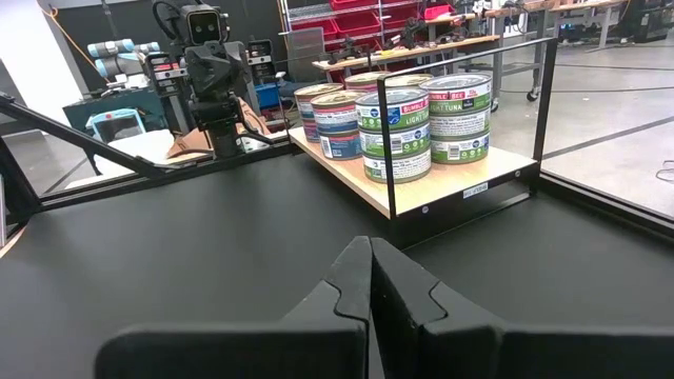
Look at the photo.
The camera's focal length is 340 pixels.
**Which is the far one, pixel (518,92) or pixel (411,187)? Answer in a sentence.**
Pixel (518,92) is further.

**Which is more close to camera, pixel (95,87) or pixel (595,144)? Answer in a sentence.**
The nearer one is pixel (595,144).

**From where the camera stands, is pixel (282,213) or pixel (2,64) closer? Tell me briefly.**
Pixel (282,213).

**How far is pixel (533,300) from where the picture was taken? Roughly is fine. Tell me briefly.**
Somewhere near 0.3m.

**Straight-line distance, pixel (518,92) to pixel (95,87)? Roughly is fine. Tell me briefly.**
About 4.4m apart.

